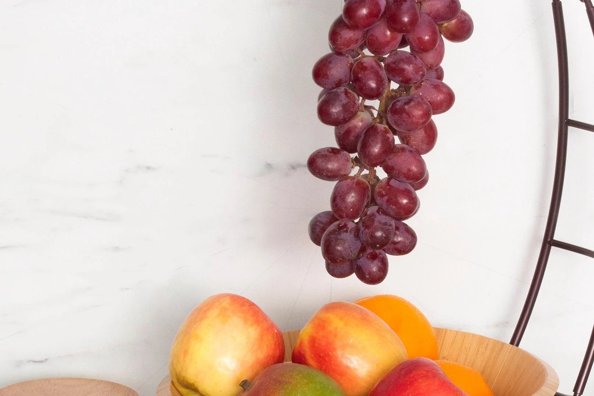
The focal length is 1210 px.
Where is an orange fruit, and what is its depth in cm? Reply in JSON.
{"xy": [404, 322], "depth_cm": 95.3}
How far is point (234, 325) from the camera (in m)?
0.896
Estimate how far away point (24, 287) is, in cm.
104.7
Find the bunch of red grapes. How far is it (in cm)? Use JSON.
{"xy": [380, 80], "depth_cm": 87.4}
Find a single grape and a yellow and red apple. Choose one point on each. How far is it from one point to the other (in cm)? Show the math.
Single grape: at (405, 165), depth ≈ 88.1 cm
Yellow and red apple: at (223, 349), depth ≈ 88.8 cm
Gap in the image plane ≈ 19.0 cm
Depth gap = 88.8 - 88.1 = 0.7 cm
Straight-line distance = √(gap in the image plane² + depth gap²) = √(19.0² + 0.7²) = 19.0 cm
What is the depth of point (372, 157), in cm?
87.3
